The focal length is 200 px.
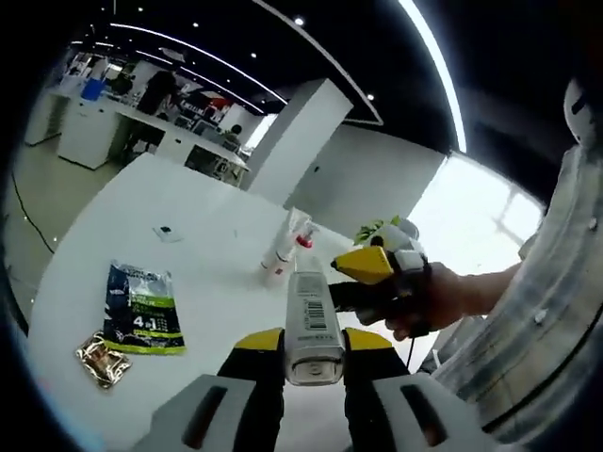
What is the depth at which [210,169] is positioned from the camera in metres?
2.963

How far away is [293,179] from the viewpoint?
2.956m

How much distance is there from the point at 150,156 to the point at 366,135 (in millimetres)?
3442

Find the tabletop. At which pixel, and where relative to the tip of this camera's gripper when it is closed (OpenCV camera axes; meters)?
(217, 254), offset (-0.215, -0.013, 0.304)

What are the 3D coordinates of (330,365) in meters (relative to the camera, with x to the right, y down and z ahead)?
(0.009, 0.058, 0.077)

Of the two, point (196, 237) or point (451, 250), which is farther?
point (451, 250)

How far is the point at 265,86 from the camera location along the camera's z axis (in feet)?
11.923

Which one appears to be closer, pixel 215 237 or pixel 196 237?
pixel 196 237

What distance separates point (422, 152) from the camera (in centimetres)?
247.7

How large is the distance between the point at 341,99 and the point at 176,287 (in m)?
3.207

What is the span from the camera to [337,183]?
10.919ft

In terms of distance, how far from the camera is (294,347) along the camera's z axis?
0.261 ft

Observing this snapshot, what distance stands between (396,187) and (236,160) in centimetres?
226.6

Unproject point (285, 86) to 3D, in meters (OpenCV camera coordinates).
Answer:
(-0.535, -3.331, 3.395)

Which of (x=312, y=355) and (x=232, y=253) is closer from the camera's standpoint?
(x=312, y=355)

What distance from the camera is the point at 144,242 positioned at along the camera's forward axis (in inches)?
11.43

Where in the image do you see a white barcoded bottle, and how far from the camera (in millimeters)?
(311, 325), 92 millimeters

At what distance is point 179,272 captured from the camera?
0.302 metres

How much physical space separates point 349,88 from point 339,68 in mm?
604
